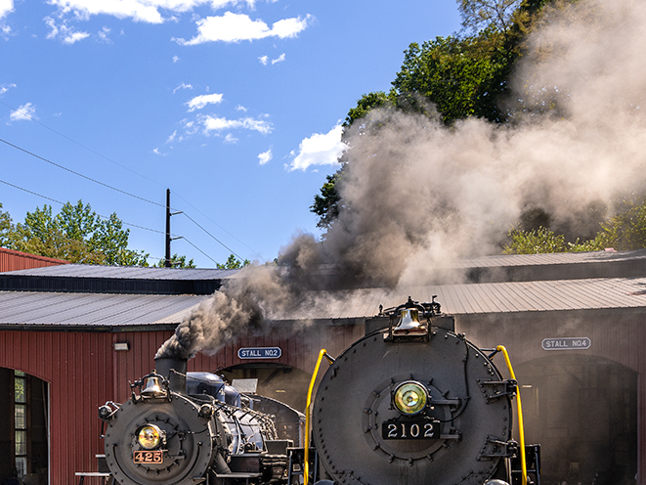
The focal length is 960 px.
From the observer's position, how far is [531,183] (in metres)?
22.7

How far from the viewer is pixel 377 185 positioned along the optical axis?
1674 cm

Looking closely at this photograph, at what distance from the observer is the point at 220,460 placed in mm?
12819

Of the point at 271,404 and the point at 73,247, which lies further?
the point at 73,247

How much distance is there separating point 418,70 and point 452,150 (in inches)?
1485

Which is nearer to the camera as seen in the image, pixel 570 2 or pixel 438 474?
pixel 438 474

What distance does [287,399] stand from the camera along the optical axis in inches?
995

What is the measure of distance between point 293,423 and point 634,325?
6968 mm

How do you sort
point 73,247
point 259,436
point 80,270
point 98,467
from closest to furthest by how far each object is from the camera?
1. point 259,436
2. point 98,467
3. point 80,270
4. point 73,247

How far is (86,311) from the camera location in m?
22.1

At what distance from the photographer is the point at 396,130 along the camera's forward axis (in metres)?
18.4

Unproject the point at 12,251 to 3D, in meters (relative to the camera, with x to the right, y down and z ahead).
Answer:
(-9.78, 0.30, 29.06)

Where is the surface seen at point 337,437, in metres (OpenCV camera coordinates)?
(0.13, 2.13, 10.67)

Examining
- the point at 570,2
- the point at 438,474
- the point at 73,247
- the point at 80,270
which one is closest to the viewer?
the point at 438,474

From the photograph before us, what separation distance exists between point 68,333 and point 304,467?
1052 centimetres

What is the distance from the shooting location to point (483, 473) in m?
10.2

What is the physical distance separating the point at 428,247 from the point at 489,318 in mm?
3029

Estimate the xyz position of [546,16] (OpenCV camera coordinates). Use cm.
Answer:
(885, -921, 4128)

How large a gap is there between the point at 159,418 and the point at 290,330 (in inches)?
288

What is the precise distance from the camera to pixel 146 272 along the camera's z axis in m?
30.5

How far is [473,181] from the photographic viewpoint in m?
18.4

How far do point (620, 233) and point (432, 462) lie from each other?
3428 centimetres

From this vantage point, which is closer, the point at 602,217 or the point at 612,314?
the point at 612,314
